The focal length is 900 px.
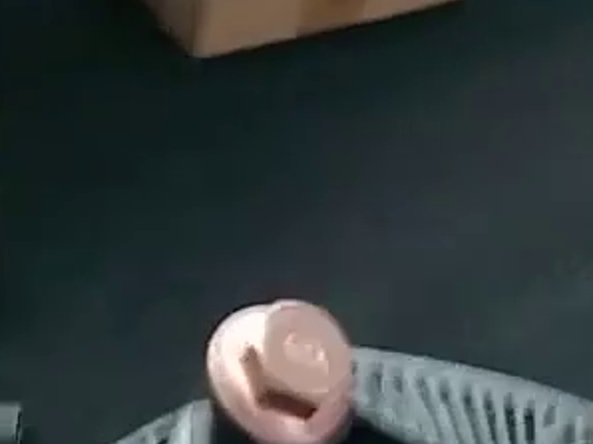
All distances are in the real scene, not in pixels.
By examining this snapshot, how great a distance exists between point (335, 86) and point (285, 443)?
0.341 metres

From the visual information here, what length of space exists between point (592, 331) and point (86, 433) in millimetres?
209

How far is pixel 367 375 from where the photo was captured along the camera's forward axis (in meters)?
0.141

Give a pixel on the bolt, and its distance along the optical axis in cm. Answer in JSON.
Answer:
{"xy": [281, 371], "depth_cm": 12.7}

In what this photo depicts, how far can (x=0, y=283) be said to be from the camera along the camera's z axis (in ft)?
1.090

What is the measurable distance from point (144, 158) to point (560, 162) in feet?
0.661

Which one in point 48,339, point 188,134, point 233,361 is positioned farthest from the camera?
point 188,134

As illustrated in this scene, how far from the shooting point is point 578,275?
0.392 metres

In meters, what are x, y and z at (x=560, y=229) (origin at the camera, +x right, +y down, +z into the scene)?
(0.120, 0.004, 0.410)

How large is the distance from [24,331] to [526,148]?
0.842ft

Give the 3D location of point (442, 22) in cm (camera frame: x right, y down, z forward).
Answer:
(8.1, -10.9, 51.1)

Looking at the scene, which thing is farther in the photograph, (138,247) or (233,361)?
(138,247)

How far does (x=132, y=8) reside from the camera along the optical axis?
1.516ft

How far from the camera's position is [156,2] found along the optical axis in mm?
468

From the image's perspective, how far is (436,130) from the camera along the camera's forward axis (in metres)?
0.444

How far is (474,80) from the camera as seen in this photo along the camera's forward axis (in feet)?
1.569

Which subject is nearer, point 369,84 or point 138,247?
point 138,247

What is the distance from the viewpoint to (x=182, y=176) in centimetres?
38.9
